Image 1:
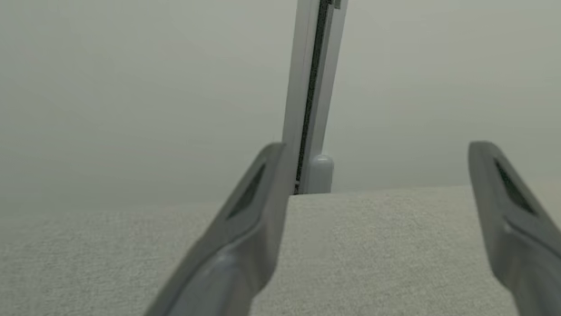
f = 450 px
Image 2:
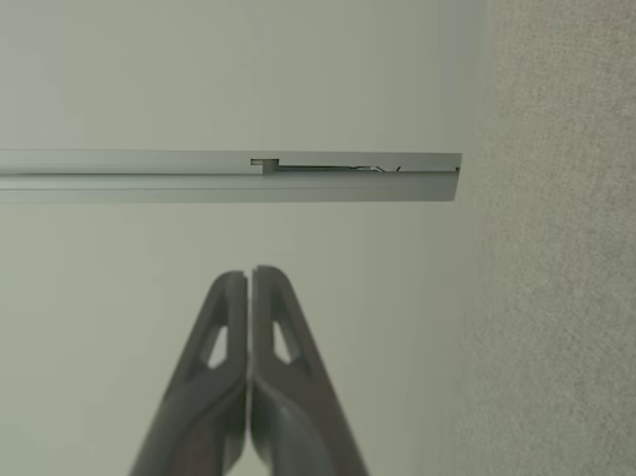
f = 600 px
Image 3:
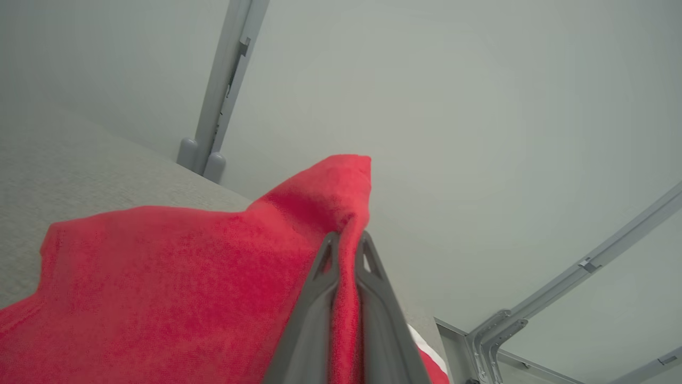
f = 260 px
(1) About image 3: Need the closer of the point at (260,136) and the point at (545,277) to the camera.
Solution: the point at (260,136)
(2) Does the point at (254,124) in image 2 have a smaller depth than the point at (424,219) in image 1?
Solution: no
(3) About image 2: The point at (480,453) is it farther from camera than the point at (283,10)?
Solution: no
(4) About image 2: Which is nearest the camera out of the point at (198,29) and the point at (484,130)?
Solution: the point at (484,130)
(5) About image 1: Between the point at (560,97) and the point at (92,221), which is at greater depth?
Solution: the point at (560,97)
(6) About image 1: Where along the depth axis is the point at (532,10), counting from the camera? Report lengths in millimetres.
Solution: 631 mm
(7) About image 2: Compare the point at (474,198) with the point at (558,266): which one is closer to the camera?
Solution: the point at (558,266)
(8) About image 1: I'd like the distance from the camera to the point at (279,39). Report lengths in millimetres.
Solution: 596 mm
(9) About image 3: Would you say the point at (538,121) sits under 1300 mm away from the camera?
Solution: yes
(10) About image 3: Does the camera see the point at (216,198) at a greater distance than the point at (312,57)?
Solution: no
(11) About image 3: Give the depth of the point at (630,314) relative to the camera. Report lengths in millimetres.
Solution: 728 mm
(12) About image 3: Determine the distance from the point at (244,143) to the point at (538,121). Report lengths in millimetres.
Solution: 636 mm
